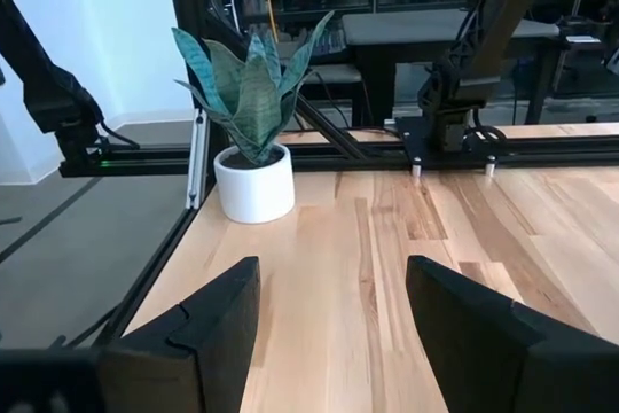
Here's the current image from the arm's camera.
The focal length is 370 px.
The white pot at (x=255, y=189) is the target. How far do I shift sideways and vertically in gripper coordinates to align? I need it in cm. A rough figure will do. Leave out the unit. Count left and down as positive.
(7, 8)
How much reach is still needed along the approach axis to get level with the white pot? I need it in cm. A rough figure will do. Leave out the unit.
32
